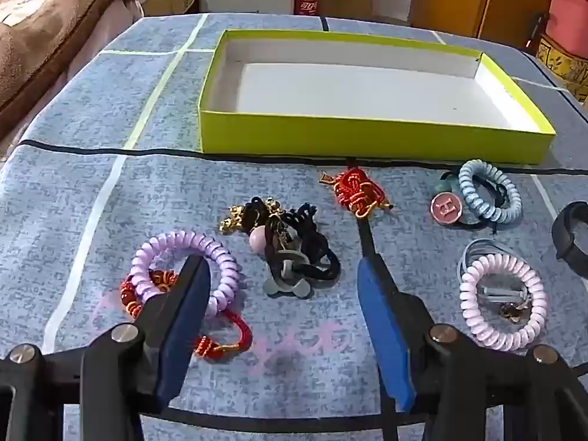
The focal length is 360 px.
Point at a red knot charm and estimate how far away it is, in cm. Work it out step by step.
Position in the image: (354, 191)
Edges: (341, 206), (370, 177)
Span in the image = √((370 - 341)² + (206 - 177)²) = 41 px
Real span ≈ 2.5 cm
Distance = focal length · real span / span in the image = 360 · 2.5 / 41 = 22.0 cm
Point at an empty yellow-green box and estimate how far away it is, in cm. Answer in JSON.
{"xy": [371, 137], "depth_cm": 22.7}
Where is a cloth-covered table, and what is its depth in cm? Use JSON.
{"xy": [63, 212], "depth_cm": 18.9}
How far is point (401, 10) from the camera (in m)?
1.719
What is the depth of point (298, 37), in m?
0.330
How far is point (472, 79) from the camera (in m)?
0.349
